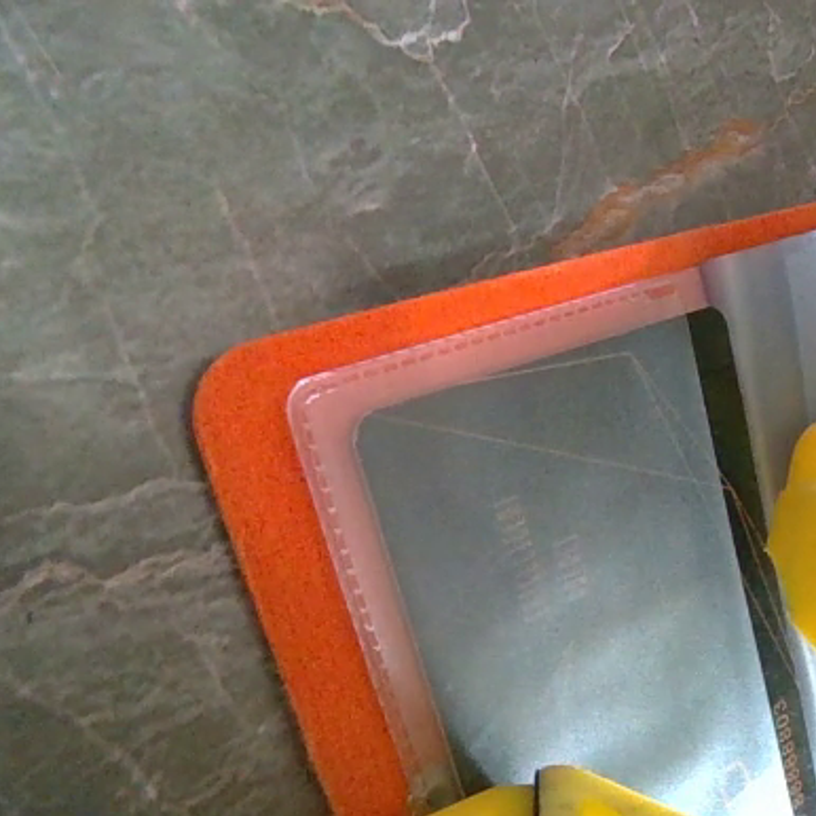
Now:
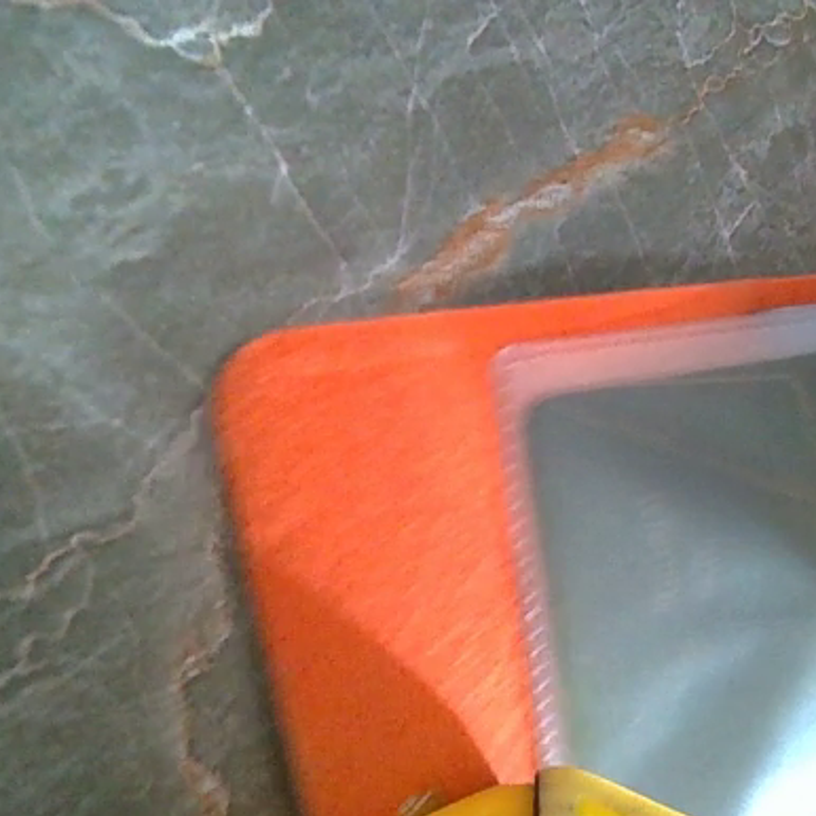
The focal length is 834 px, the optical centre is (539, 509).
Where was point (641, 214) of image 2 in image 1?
[737, 204]
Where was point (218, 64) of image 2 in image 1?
[431, 62]
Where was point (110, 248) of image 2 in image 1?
[354, 200]
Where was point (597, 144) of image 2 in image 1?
[703, 143]
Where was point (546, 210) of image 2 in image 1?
[664, 194]
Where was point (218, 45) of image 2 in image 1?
[432, 47]
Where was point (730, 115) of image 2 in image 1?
[809, 124]
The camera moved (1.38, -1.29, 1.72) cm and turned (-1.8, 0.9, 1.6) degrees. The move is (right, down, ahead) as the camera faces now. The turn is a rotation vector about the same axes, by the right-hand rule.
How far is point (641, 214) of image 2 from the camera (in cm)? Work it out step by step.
Same point in image 1: (737, 204)
Lens distortion: small
Corrected for the turn = (737, 204) rotated by (1.8, -0.9, -1.6) degrees = (717, 170)
Parallax in x = 717 - 641 = 76 px
Pixels from centre = 717 - 539 = 178 px
Depth = (focal length × move right - pixels from centre × move ahead) / parallax = (834 × 1.38 - 178 × 1.72) / 76 = (1150.92 - 306.16) / 76 = 844.76 / 76 = 11.1 cm
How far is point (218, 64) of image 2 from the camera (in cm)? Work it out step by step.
Same point in image 1: (431, 62)
Lens distortion: small
Corrected for the turn = (431, 62) rotated by (1.8, -0.9, -1.6) degrees = (403, 30)
Parallax in x = 403 - 218 = 185 px
Pixels from centre = 403 - 539 = -136 px
Depth = (focal length × move right - pixels from centre × move ahead) / parallax = (834 × 1.38 - (-136) × 1.72) / 185 = (1150.92 - (-233.92)) / 185 = 1384.84 / 185 = 7.5 cm
